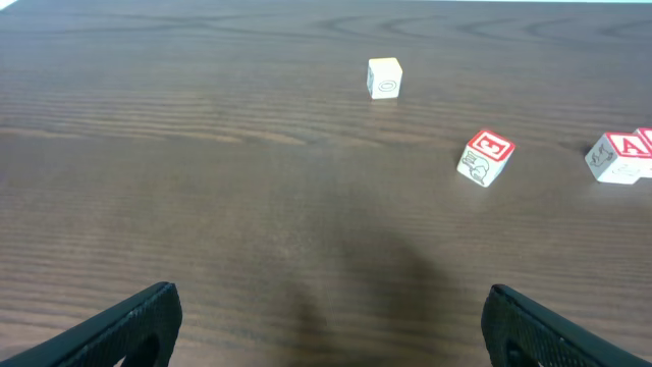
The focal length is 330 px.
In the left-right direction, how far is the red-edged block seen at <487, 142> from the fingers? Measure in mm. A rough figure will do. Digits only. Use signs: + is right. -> +131
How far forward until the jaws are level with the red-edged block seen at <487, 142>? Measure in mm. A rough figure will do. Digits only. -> 188
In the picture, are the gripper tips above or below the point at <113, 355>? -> above
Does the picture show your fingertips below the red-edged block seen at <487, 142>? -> yes
